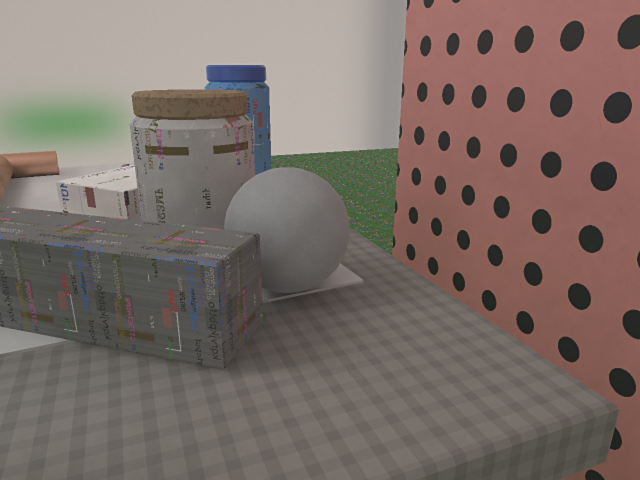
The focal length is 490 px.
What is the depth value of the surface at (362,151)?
5.336 meters.

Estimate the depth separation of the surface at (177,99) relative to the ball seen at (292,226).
0.061 meters.

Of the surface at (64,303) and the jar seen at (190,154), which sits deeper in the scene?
The jar seen at (190,154).

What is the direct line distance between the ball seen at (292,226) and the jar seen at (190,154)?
0.106 meters.

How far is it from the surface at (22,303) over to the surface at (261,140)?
0.288 meters.

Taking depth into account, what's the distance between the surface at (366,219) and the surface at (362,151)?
2.556 meters.

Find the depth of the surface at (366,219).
2.932 meters.

